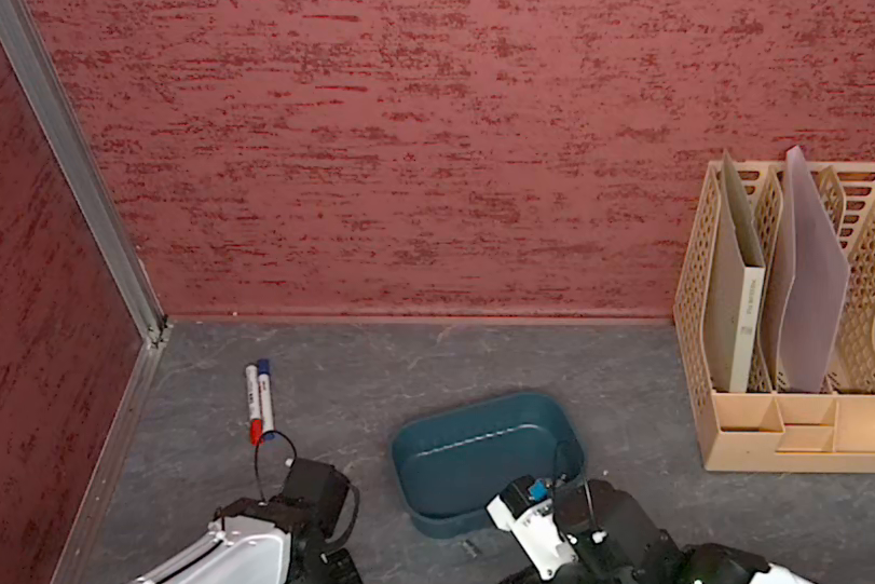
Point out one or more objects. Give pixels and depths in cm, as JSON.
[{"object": "grey translucent folder", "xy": [808, 303], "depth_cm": 105.0}, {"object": "beige folder in organizer", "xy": [738, 267], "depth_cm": 87.9}]
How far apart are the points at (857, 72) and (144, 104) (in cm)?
88.2
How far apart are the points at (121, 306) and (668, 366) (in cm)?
84.2
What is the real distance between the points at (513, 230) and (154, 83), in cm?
49.9
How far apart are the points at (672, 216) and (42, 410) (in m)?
0.882
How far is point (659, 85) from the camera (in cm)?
96.0
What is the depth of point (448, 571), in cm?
96.3
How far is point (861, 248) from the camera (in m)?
1.135
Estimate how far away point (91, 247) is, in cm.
110.4
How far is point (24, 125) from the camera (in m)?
0.943
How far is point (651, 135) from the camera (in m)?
1.014
